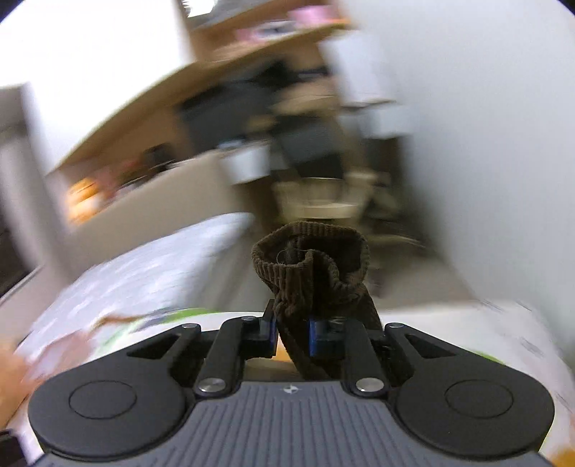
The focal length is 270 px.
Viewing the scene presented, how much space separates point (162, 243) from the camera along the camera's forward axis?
4.194 feet

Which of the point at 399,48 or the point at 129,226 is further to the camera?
the point at 129,226

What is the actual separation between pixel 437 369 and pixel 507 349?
28.7 centimetres

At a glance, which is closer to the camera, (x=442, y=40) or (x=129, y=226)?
(x=442, y=40)

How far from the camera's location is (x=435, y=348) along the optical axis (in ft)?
0.229

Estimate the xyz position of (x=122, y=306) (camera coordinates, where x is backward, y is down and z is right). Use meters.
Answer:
(-0.728, 0.197, -0.546)

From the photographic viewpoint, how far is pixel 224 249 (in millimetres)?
1052

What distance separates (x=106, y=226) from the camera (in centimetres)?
150.9

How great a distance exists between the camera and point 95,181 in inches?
70.95

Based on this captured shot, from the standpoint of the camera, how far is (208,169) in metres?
1.283

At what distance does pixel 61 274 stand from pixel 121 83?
6.598 feet

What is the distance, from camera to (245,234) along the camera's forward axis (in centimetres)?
134.7

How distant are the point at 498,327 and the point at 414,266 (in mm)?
1032

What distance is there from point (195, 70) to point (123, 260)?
1.211m

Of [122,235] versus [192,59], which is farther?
[122,235]

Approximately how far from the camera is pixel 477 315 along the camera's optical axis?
27.6cm

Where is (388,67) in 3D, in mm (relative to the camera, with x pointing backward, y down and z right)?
(-994, -824, 447)
